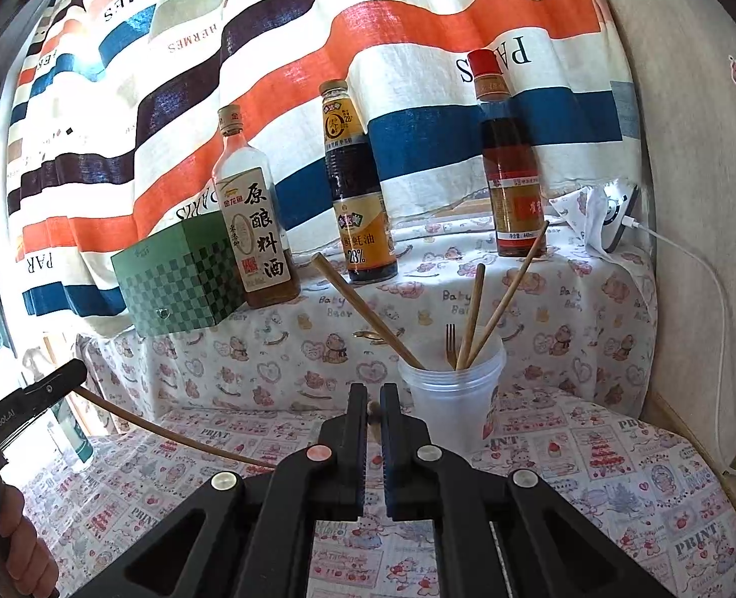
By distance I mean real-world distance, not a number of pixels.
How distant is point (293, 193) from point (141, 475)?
0.425 metres

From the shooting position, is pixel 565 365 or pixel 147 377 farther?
pixel 147 377

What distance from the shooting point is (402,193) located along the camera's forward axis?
28.6 centimetres

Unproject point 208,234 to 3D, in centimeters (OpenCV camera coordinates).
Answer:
(-19.5, -8.0, 33.8)

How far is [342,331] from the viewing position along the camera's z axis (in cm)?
33.6

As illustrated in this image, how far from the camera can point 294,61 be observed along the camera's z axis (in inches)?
11.62

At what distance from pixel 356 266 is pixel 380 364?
114 mm

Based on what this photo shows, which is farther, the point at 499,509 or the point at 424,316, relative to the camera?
the point at 424,316

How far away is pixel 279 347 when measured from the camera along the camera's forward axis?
0.354m

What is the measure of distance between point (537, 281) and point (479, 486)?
27.0 centimetres

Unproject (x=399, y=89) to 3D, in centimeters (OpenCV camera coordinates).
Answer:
(2.9, -20.1, 24.6)

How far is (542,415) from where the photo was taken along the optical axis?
0.906 feet

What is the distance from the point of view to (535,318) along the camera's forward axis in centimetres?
29.6

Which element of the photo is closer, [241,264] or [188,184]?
[241,264]

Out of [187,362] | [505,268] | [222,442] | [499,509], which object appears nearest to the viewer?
[499,509]

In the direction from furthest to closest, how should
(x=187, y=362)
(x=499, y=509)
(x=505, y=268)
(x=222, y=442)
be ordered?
1. (x=187, y=362)
2. (x=222, y=442)
3. (x=505, y=268)
4. (x=499, y=509)

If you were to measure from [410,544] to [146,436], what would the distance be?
0.466m

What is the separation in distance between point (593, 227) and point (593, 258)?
0.035 m

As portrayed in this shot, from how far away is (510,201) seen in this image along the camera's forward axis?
11.83 inches

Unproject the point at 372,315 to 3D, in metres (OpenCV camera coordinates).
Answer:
(0.003, 0.011, 0.214)

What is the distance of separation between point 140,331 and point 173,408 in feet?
0.514

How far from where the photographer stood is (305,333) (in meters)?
0.343

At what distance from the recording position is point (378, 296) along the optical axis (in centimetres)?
32.0
